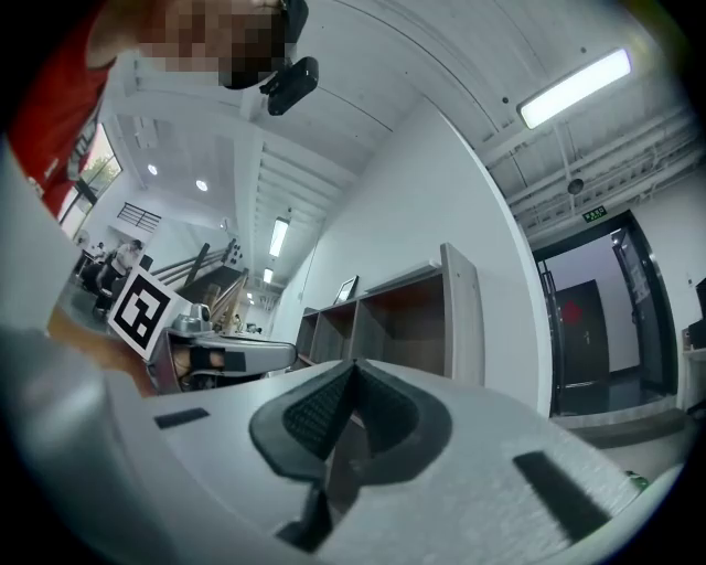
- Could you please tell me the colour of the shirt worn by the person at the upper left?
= Red
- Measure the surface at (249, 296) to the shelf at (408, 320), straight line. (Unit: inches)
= 211.7
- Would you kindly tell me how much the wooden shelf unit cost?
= I can't tell from the photo.
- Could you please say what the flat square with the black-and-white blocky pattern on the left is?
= It is a printed fiducial marker, similar to an AR tag.
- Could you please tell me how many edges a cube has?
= Twelve edges
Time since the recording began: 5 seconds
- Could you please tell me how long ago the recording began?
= 5 seconds
